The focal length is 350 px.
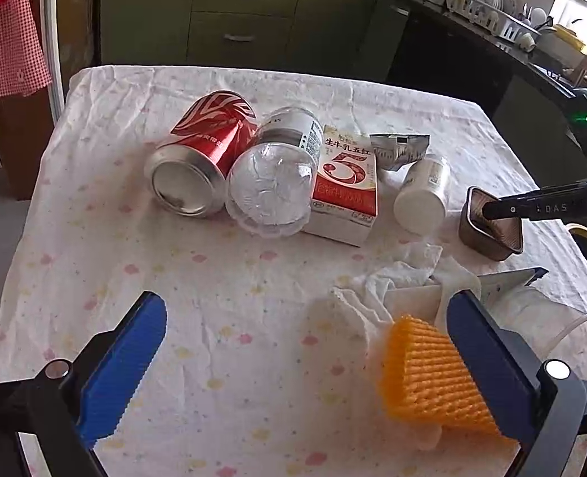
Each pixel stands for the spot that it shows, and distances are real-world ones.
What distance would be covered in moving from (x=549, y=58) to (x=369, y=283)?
60.67 inches

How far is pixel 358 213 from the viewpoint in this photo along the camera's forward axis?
0.252m

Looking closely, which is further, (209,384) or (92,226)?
(92,226)

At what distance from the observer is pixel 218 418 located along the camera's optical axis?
0.173m

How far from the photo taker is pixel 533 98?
795mm

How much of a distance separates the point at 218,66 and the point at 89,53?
0.598m

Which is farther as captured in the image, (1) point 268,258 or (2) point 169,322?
(1) point 268,258

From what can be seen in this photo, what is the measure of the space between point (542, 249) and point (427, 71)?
1118 mm

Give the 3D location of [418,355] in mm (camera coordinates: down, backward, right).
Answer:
(67, -177, 69)

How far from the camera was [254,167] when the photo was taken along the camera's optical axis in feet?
0.712

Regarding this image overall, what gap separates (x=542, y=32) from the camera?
1.042m

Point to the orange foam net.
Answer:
(428,383)

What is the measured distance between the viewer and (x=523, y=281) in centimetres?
24.8

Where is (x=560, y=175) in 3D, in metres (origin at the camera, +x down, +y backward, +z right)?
(-0.159, -0.767, 0.765)

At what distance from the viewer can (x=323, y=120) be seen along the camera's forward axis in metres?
0.400

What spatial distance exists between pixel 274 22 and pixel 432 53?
2.346 ft

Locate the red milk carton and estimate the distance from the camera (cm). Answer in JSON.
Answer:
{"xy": [345, 183], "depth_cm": 26.7}

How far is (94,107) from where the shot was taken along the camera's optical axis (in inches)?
12.30

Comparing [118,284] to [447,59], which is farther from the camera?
[447,59]
